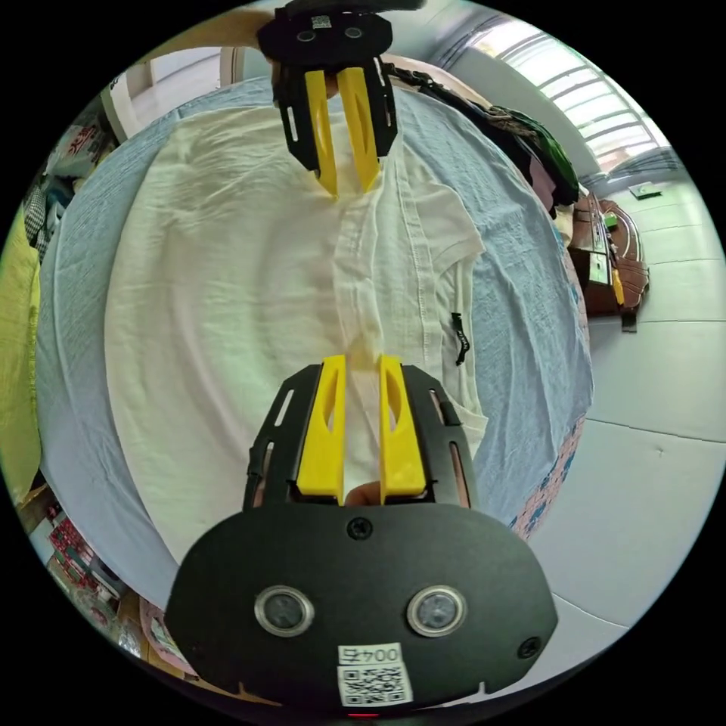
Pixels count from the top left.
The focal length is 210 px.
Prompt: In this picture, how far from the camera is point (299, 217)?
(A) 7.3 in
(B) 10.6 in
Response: A

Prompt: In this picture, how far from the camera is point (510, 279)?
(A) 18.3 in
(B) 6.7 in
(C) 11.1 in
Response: C

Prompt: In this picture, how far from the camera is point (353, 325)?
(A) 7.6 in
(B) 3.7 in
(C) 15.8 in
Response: A

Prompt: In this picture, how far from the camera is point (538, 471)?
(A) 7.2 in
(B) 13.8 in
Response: B

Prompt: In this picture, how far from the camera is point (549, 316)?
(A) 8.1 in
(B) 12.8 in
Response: B

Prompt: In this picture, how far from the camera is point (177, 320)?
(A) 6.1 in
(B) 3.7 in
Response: A

